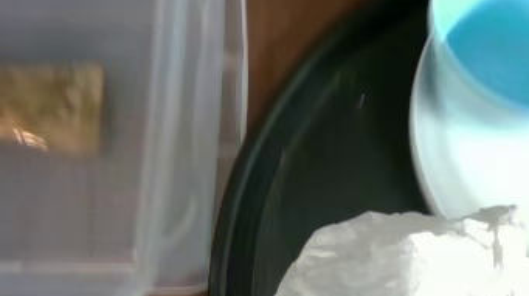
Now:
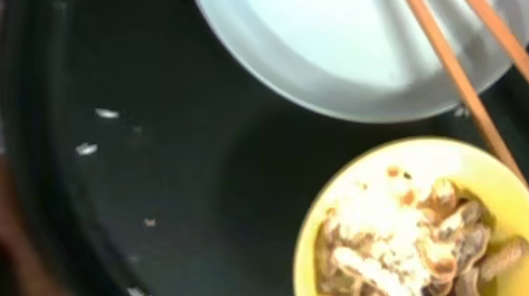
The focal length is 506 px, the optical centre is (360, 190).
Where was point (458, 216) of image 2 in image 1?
out of view
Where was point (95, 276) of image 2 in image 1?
out of view
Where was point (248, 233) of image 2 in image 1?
out of view
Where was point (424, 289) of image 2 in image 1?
out of view
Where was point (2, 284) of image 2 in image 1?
out of view
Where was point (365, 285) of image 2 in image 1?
out of view
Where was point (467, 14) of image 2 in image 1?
out of view
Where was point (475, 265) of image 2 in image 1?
out of view
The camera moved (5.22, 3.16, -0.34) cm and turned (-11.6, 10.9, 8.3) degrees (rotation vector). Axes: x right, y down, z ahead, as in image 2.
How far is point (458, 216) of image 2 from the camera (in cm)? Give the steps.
Match in image 1: out of view, so can't triangulate
Estimated depth ≈ 26.2 cm
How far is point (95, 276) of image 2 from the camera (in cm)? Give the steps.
Match in image 1: out of view, so can't triangulate
Estimated depth ≈ 24.5 cm
